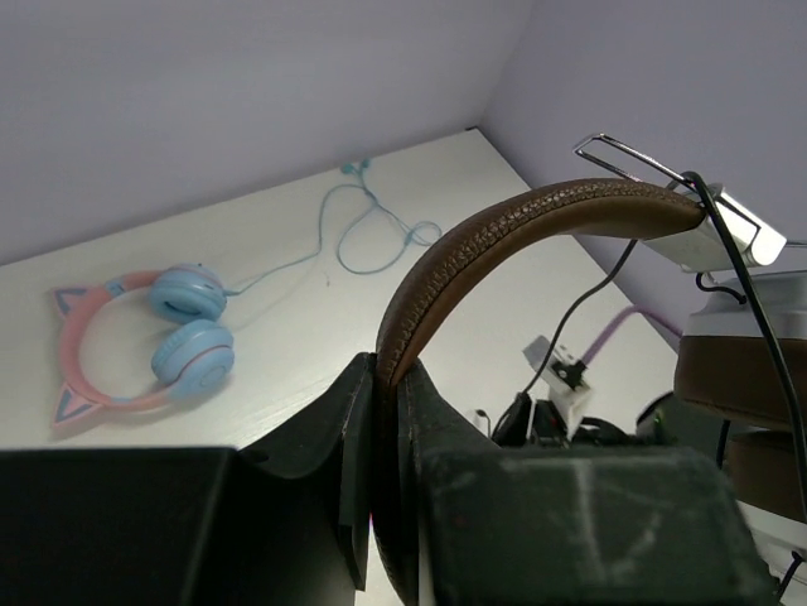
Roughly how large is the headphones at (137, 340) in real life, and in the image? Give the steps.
Real size: about 17.8 cm
Opposite edges: (59, 355), (222, 326)
Size in the image = sqrt((222 - 59)^2 + (355 - 326)^2) = 166 px
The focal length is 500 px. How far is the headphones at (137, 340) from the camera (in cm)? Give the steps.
Depth = focal length * real size / size in the image = 500 * 17.8 / 166 = 53.6 cm
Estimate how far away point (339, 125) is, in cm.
75.0
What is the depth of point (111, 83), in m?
0.502
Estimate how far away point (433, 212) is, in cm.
82.4
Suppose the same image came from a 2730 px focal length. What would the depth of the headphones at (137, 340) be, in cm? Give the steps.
Depth = focal length * real size / size in the image = 2730 * 17.8 / 166 = 292.7 cm
